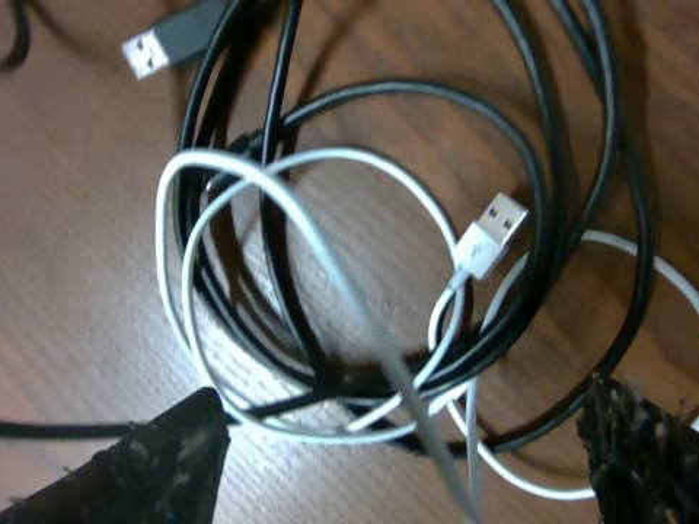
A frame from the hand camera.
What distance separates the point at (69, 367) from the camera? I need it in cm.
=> 21.0 cm
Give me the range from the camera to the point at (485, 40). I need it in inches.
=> 5.8 in
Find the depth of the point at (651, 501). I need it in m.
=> 0.068 m
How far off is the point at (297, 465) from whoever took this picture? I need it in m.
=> 0.184 m
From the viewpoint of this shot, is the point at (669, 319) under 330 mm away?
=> Yes
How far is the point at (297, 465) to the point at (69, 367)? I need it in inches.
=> 4.2 in
